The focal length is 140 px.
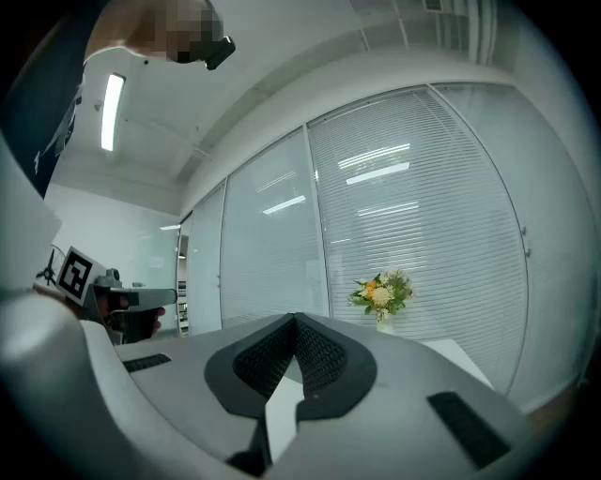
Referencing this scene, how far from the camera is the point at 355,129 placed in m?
0.778

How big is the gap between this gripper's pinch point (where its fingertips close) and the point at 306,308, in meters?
0.732

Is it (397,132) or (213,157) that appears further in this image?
(213,157)

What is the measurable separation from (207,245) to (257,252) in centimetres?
84.0

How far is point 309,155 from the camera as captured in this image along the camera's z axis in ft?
2.850

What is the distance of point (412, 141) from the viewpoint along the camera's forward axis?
60.4cm

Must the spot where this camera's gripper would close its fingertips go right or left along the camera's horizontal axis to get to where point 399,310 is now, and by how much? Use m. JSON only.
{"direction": "right", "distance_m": 0.451}

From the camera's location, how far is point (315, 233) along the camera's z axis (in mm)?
788

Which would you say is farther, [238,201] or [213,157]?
[213,157]

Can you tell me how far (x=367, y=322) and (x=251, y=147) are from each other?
5.264 feet

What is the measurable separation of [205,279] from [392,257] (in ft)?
5.580

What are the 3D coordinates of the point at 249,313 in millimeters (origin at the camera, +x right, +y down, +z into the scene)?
(-390, 567, 962)

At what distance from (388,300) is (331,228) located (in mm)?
477

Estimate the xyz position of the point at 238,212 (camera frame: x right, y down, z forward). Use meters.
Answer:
(-0.536, -0.227, 1.158)

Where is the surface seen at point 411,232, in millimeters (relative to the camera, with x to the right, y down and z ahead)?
(510, -30, 558)

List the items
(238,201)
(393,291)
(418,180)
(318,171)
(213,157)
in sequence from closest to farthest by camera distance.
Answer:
(393,291)
(418,180)
(318,171)
(238,201)
(213,157)

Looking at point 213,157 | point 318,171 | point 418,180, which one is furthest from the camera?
point 213,157

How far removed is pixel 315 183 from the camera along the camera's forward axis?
83.2 centimetres

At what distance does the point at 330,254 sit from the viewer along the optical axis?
743mm

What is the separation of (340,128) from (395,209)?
684 millimetres

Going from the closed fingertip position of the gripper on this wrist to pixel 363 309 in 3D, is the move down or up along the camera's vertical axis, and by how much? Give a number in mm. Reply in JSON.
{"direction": "down", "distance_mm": 294}

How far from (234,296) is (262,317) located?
0.344m

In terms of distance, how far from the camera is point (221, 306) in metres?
1.152

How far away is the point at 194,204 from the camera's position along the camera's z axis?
1.691 metres

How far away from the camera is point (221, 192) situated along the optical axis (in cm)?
137.5

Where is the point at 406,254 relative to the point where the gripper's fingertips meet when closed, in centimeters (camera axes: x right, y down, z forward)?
(48.1, 2.0, 44.8)
